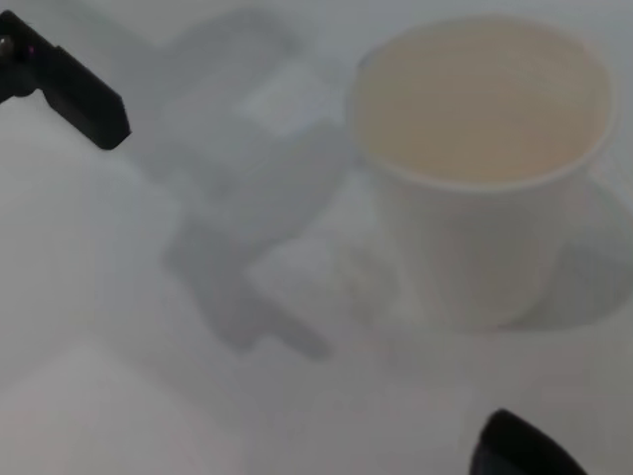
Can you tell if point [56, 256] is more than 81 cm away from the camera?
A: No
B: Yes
A
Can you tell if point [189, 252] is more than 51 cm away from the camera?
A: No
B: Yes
A
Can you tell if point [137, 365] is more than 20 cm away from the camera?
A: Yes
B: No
A
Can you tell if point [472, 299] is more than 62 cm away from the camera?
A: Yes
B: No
B
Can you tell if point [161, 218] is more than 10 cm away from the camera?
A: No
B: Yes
B
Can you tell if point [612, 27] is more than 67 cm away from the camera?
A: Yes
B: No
B
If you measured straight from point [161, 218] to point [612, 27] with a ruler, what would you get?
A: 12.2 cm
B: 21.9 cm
B
